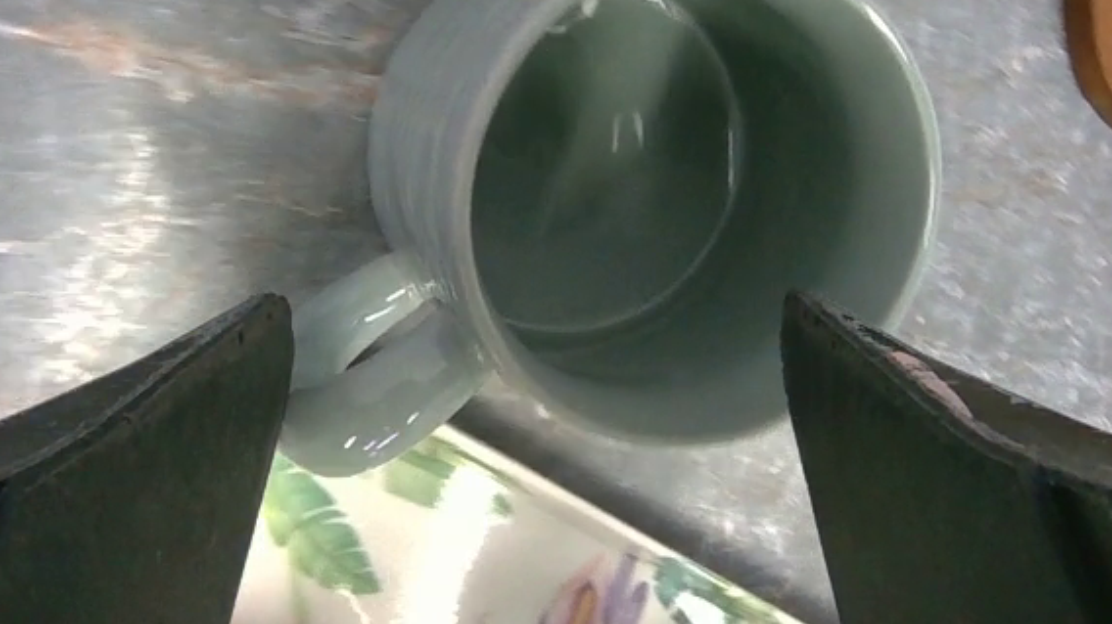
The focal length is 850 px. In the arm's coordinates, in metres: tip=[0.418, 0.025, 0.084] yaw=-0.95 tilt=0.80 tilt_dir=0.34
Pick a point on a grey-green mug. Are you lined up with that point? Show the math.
Grey-green mug: at (660, 186)
Where the gripper would land, going straight down: (464, 252)
Gap right in the picture ≈ 0.053 m
Gap up in the picture ≈ 0.015 m
Picture right, in the arm's axes = (cos(yaw), sin(yaw)) = (cos(-0.95), sin(-0.95)) = (0.582, -0.813)
Picture up, in the arm's axes = (-sin(yaw), cos(yaw)) = (0.813, 0.582)
Move = gap right × picture right + gap up × picture up = 0.053 × (0.582, -0.813) + 0.015 × (0.813, 0.582) = (0.043, -0.034) m
Target = tip + move = (0.418, 0.025) + (0.043, -0.034) = (0.461, -0.009) m
Length of the move = √(0.043² + (-0.034)²) = 0.055 m
Lined up (within 0.02 m)? 0.055 ≥ 0.02, so no
